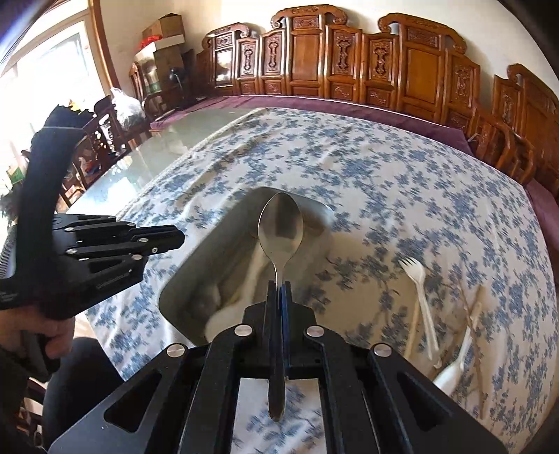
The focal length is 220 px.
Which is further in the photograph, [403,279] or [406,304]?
[403,279]

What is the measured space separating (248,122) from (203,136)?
0.146 m

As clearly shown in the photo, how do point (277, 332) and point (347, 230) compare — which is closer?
point (277, 332)

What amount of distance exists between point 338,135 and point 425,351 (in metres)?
0.496

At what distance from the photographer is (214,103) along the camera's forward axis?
1281mm

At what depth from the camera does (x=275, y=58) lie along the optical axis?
108.1 centimetres

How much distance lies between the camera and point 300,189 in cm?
36.1

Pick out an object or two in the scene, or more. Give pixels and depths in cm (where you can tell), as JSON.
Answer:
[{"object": "white plastic fork", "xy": [419, 286], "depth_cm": 20.8}, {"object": "tray", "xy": [182, 290], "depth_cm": 22.6}, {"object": "metal spoon", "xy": [279, 230], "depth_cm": 13.7}, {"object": "white plastic spoon", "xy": [454, 363]}]

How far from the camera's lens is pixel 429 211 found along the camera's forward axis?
0.298 m

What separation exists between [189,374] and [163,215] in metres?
0.365

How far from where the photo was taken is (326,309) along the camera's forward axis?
22.6 cm

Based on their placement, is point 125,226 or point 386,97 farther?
point 386,97

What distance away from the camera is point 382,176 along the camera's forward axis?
0.365m

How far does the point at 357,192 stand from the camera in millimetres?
342

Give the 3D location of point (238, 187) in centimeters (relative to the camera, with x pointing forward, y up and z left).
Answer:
(38.6, 9.0, 7.2)

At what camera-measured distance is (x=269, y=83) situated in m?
1.215

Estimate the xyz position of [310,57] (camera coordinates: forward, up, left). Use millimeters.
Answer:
(976, 1095, -201)

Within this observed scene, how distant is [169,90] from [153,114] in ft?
0.833
